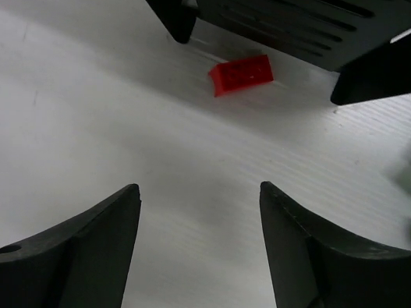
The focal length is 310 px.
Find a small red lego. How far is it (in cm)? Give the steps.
Location: (241, 75)
Opposite edges: (212, 82), (270, 66)
Span in pixels = sqrt((270 - 212)^2 + (82 - 66)^2) = 60 px
Real span: about 3.5 cm
Depth = focal length * real span / span in pixels = 310 * 3.5 / 60 = 18.1 cm
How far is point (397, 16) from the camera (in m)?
0.086
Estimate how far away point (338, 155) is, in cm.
18.6
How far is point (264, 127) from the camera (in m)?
0.189
